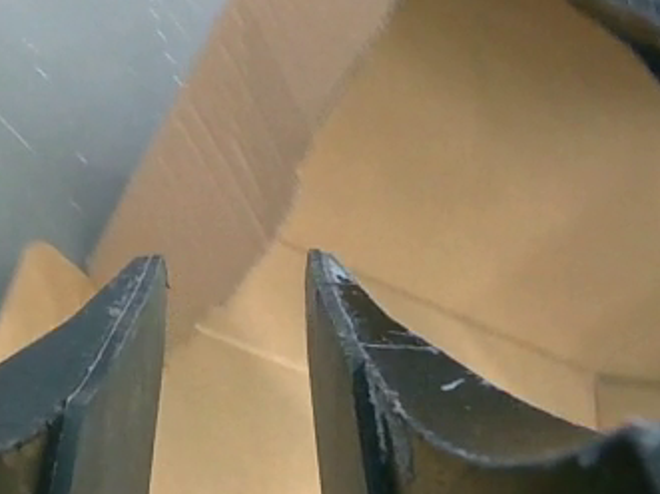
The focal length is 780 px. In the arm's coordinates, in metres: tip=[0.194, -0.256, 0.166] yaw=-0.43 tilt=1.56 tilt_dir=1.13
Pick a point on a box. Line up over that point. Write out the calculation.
Box: at (401, 106)
Going straight down, the gripper lands at: (25, 490)
Offset right in the picture ≈ 0.102 m
Offset up in the picture ≈ 0.134 m
Picture right, in the arm's axes = (cos(yaw), sin(yaw)) = (cos(-0.43), sin(-0.43)) = (0.909, -0.417)
Picture up, in the arm's axes = (-sin(yaw), cos(yaw)) = (0.417, 0.909)
Move = offset right · picture right + offset up · picture up = 0.102 · (0.909, -0.417) + 0.134 · (0.417, 0.909) = (0.149, 0.079) m
New position = tip + move = (0.194, -0.256) + (0.149, 0.079) = (0.343, -0.177) m
Length of the move = √(0.149² + 0.079²) = 0.169 m
Lined up before the move (within 0.02 m)? 0.169 ≥ 0.02, so no
